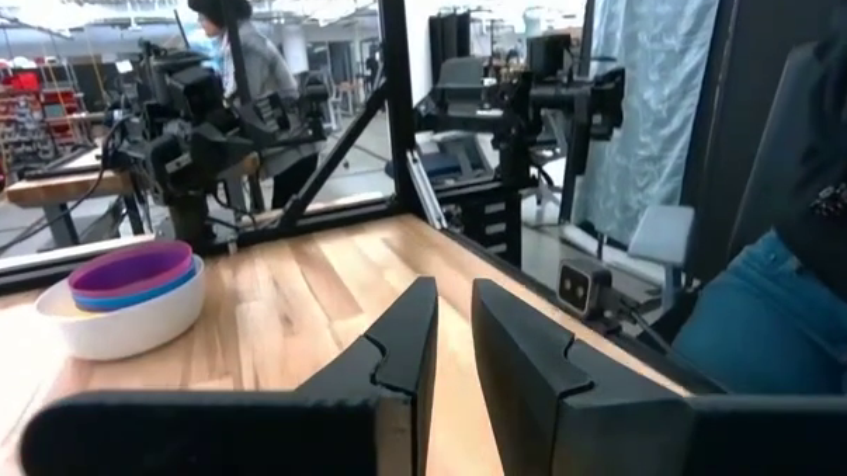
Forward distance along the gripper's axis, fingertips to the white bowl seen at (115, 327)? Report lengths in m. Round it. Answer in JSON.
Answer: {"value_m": 0.27}
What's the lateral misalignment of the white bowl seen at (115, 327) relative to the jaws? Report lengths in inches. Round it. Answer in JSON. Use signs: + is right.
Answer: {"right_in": -12}
